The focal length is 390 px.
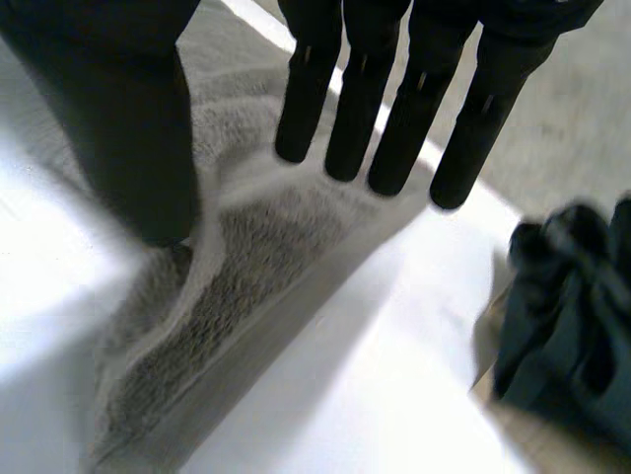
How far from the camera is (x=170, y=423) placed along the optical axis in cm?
11.9

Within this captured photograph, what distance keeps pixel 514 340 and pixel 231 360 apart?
0.485ft

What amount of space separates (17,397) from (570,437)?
8.64 inches

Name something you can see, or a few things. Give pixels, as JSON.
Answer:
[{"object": "towel", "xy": [247, 268]}]

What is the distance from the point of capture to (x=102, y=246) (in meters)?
0.146

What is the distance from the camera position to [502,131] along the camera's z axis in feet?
1.776

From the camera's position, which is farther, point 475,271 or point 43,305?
point 475,271

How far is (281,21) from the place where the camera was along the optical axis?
24.75 inches

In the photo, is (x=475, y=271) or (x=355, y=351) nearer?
(x=355, y=351)

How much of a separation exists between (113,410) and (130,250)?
6.1cm

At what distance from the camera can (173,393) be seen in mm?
125

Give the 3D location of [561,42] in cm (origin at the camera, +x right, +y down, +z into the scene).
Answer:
(31.1, -23.8, 48.0)

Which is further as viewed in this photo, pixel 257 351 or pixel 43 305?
pixel 257 351

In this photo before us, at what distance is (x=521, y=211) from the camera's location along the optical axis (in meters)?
0.565

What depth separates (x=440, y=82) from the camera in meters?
0.124

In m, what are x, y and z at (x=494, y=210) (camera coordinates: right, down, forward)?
(0.233, -0.029, 0.494)

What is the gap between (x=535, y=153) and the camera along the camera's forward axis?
1.744 feet

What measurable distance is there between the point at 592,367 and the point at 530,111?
1.510ft
